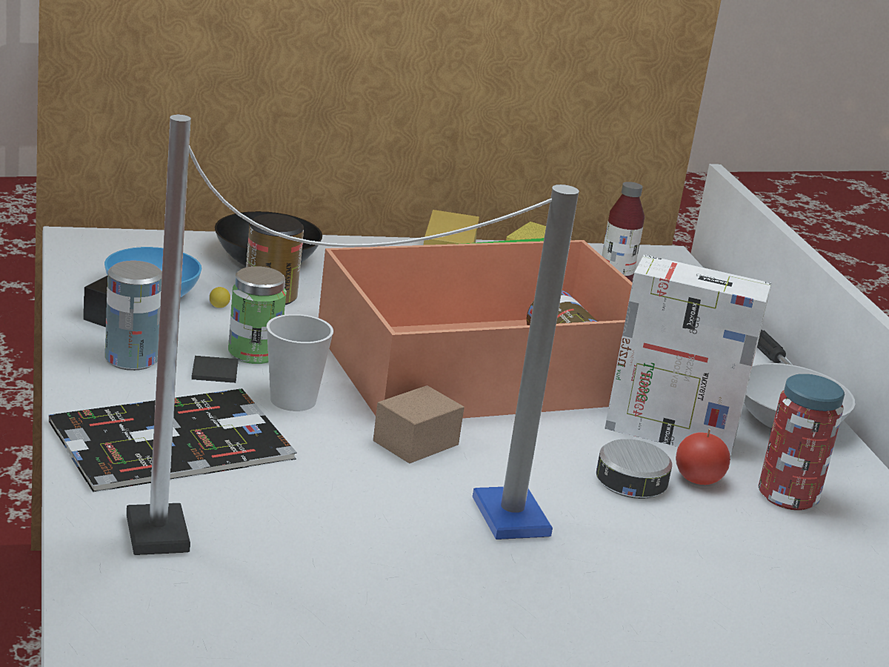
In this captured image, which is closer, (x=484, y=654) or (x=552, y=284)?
(x=484, y=654)

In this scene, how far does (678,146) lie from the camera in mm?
2550

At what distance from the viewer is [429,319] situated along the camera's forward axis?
213.9 cm

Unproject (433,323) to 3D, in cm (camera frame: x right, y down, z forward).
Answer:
(-1.6, -1.4, 214.3)

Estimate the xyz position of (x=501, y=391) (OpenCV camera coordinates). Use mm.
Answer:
(71, 72, 1918)

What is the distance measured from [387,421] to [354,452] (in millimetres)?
52

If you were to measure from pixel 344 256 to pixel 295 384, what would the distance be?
0.254 metres

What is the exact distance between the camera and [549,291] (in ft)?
5.210

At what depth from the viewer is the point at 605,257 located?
2362 millimetres

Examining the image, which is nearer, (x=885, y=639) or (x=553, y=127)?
(x=885, y=639)

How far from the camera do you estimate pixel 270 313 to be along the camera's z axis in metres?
1.945

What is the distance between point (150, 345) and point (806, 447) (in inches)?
31.22

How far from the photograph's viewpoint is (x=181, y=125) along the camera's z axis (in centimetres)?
140.7

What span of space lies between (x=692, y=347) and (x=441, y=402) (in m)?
0.307

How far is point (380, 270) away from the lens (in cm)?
207.5

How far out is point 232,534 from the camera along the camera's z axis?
161.8 centimetres

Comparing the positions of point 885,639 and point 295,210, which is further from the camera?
point 295,210
